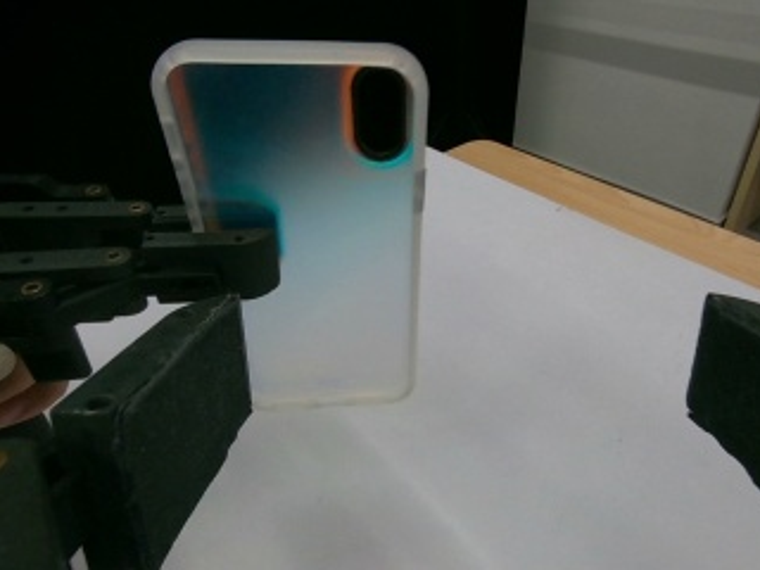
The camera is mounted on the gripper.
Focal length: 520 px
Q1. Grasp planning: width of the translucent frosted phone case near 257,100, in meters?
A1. around 0.075 m

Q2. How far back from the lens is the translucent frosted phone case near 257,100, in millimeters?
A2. around 145 mm

